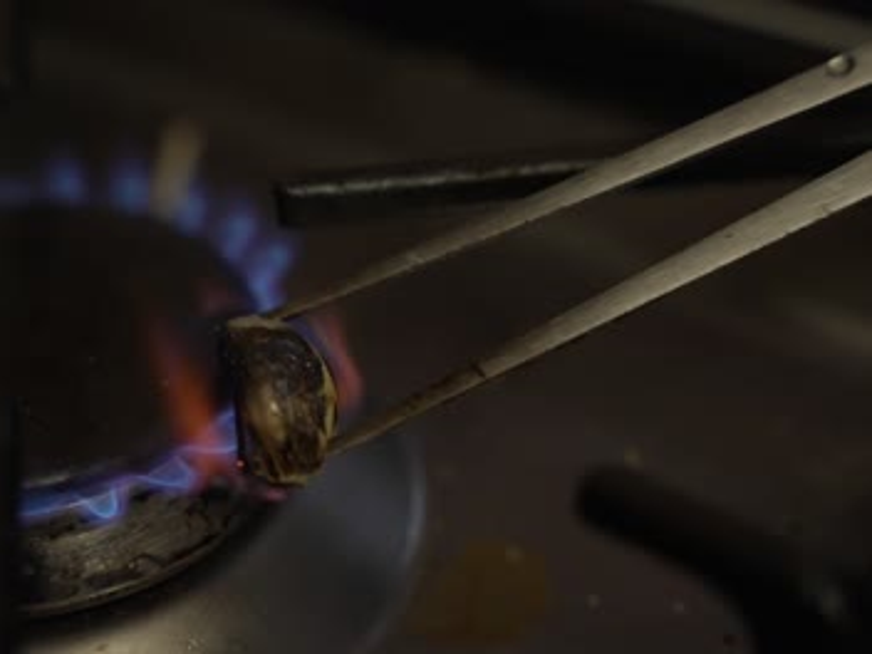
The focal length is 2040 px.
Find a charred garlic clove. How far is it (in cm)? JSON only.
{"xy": [281, 400], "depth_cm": 26.6}
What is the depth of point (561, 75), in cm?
40.5
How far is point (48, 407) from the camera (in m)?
0.317
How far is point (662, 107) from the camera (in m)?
0.393
